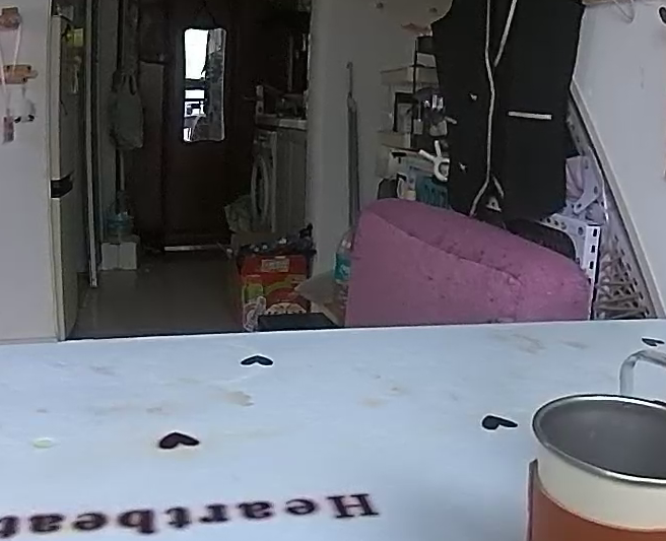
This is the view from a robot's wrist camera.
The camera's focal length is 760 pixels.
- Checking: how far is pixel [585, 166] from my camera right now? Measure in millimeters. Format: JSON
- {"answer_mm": 1069}
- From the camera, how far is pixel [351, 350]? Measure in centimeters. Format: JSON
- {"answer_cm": 67.1}
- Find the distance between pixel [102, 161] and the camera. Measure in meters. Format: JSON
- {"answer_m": 4.042}
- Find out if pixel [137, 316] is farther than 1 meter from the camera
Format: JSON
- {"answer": true}
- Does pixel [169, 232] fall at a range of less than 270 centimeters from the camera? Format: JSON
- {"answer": false}
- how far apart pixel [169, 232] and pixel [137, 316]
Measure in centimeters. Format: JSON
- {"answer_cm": 130.7}
